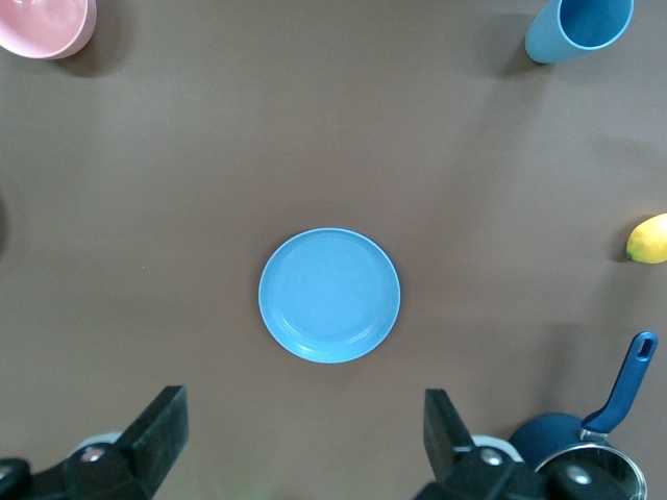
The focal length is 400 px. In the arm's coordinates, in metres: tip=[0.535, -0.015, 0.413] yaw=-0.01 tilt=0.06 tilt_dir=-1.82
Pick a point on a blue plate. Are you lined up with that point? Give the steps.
Blue plate: pixel (329, 289)
Where the gripper would land: (329, 244)
Offset right in the image ≈ 0.000 m
Offset up in the image ≈ -0.065 m
Image right, in the arm's axes = (cos(yaw), sin(yaw)) = (cos(-0.01), sin(-0.01)) = (1.000, -0.010)
Image up, in the arm's axes = (-sin(yaw), cos(yaw)) = (0.010, 1.000)
Move = offset right × image right + offset up × image up = 0.000 × (1.000, -0.010) + (-0.065) × (0.010, 1.000) = (-0.001, -0.065) m
New position = tip + move = (0.535, -0.015) + (-0.001, -0.065) = (0.534, -0.080) m
Distance to move = √((-0.001)² + (-0.065)²) = 0.065 m
Lined up (within 0.02 m)? 0.065 ≥ 0.02, so no
